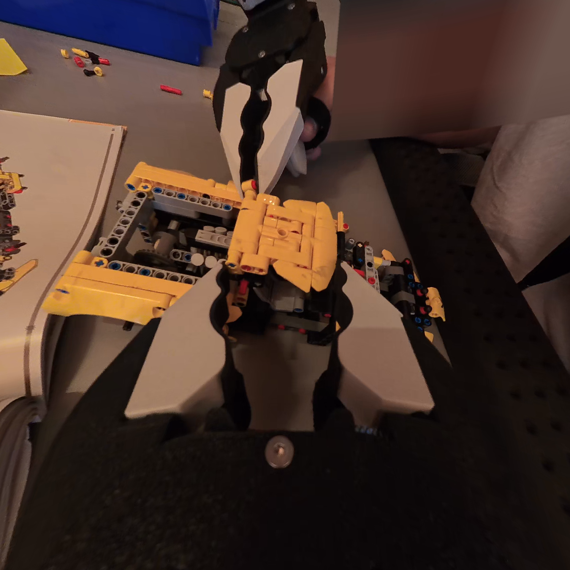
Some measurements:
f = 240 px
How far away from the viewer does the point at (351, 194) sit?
0.280 m

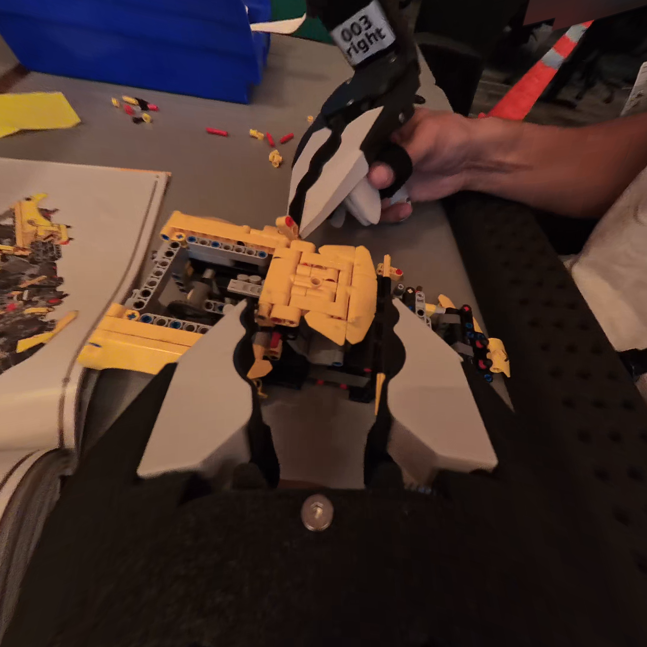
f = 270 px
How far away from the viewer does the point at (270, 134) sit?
0.338 m

